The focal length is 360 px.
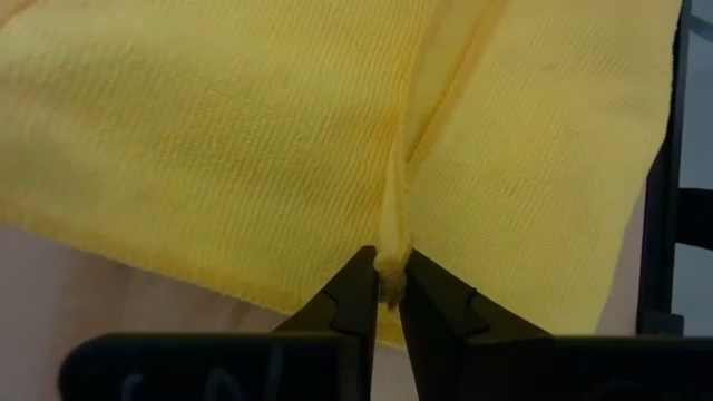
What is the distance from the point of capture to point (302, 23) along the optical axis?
11.1 cm

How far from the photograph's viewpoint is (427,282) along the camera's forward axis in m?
0.08

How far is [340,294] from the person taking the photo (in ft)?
0.24

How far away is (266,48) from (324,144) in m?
0.03

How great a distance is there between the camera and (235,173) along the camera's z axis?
0.10 meters

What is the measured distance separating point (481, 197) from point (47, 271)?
0.406 ft

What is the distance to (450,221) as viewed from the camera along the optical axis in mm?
113

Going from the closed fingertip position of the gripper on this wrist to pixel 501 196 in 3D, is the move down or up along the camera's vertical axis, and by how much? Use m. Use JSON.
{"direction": "up", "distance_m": 0.021}

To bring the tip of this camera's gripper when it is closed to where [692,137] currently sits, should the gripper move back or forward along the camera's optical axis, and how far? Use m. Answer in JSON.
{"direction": "forward", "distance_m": 0.062}

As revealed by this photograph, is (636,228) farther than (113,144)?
Yes

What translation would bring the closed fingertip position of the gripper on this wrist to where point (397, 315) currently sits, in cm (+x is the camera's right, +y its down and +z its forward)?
(0.1, 1.5, 0.1)

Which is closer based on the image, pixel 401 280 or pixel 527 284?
pixel 401 280

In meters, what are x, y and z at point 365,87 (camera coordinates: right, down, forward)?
(0.002, -0.036, 0.111)

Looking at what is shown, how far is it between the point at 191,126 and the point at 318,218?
44 mm

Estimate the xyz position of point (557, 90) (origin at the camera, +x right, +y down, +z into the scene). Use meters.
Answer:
(0.067, -0.038, 0.122)

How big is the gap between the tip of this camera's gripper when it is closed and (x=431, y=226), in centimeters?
1.7

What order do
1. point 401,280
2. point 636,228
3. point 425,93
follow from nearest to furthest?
point 401,280, point 425,93, point 636,228

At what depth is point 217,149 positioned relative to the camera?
10.1cm

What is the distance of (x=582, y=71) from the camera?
0.12m

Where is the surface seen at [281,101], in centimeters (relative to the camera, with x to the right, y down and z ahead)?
(-2.3, -3.0, 10.5)

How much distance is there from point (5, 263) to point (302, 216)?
7.6 centimetres

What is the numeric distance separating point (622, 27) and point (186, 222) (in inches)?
6.19

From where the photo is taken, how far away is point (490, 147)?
116mm

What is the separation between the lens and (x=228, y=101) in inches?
4.01

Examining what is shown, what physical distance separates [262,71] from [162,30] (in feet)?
0.09

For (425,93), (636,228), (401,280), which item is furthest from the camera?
(636,228)
